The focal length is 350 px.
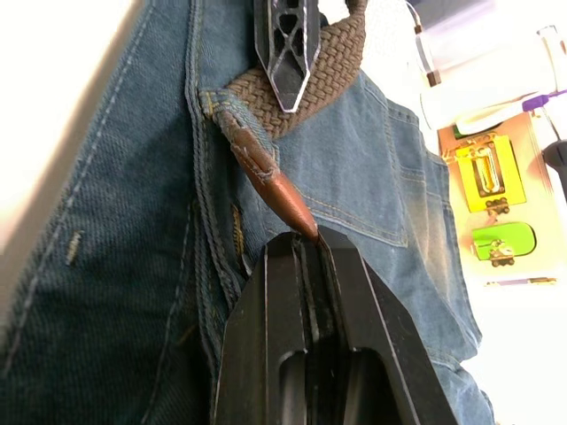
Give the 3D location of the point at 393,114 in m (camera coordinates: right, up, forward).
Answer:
(0.108, 0.088, 0.336)

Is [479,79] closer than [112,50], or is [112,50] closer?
[112,50]

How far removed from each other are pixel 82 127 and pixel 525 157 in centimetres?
59.1

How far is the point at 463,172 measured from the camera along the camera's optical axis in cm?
54.2

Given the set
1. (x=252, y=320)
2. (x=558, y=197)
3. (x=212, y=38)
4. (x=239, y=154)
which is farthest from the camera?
(x=558, y=197)

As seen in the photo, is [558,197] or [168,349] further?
[558,197]

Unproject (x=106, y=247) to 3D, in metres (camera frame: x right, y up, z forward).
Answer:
(-0.041, -0.010, 0.080)

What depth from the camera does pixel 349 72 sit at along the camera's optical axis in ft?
0.52

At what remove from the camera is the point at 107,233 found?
0.08m

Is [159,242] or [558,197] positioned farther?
[558,197]

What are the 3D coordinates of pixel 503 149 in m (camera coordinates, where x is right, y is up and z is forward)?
(0.334, 0.085, 0.518)

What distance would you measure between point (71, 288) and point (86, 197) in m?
0.02

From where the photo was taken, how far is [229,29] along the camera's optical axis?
13.7 cm

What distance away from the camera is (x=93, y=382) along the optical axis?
7.3cm

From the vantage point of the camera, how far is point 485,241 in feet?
1.72

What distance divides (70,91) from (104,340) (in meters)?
0.06

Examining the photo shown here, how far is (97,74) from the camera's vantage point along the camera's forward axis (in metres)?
0.09

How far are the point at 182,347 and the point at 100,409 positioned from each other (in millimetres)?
20

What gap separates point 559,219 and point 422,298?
1.271 ft

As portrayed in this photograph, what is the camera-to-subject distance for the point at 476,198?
0.53 m

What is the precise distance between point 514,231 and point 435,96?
0.24m

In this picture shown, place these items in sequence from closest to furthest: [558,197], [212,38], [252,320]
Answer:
1. [252,320]
2. [212,38]
3. [558,197]

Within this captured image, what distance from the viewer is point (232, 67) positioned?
131 millimetres
